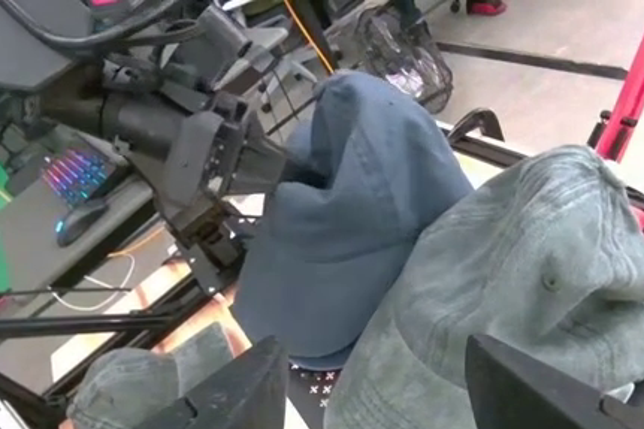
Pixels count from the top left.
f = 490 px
Quick one: lateral offset from the jaws to the hat located at (535,271)?
Options: right 8cm | left 8cm
Answer: right 8cm
Estimate the camera's range to the hat located at (535,271).
Options: 23cm | 64cm | 38cm | 109cm
Answer: 23cm
